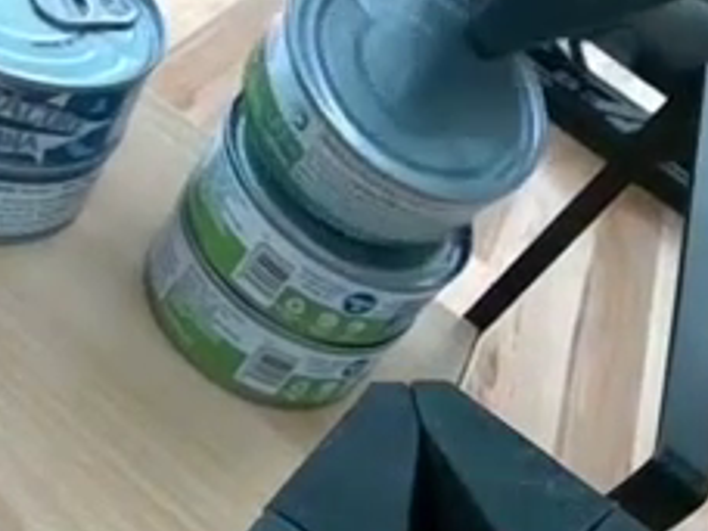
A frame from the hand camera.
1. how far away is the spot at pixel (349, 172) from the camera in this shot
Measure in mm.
253
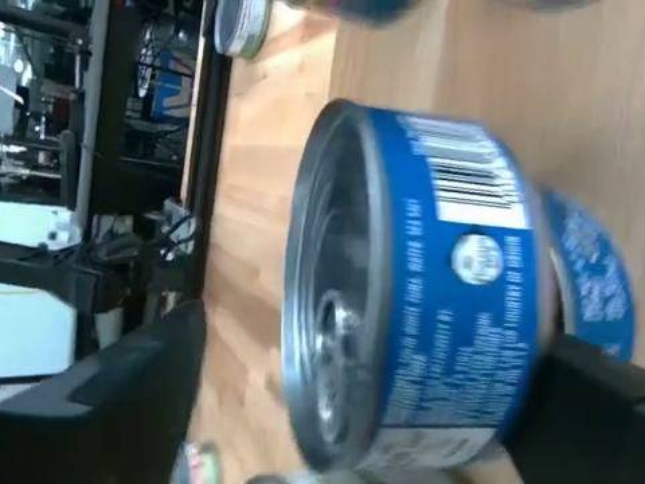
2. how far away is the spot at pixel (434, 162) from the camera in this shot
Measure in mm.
81
